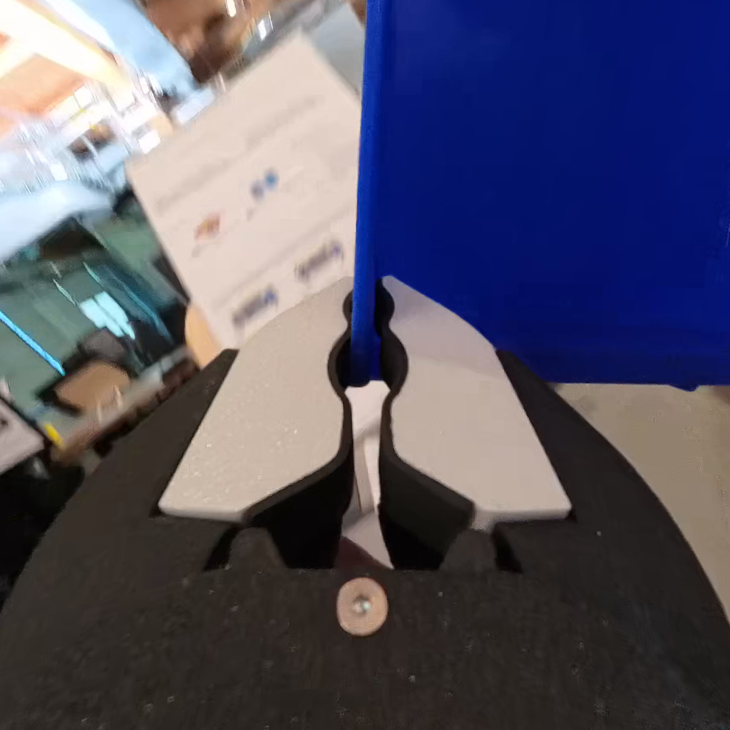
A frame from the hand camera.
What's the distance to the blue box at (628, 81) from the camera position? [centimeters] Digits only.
16.7
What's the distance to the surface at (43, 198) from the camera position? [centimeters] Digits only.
430.0
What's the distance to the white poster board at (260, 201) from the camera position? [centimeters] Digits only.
45.7
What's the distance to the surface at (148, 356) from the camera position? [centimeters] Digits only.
341.5
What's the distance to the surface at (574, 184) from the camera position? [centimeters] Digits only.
17.6
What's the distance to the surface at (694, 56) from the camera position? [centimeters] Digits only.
16.6
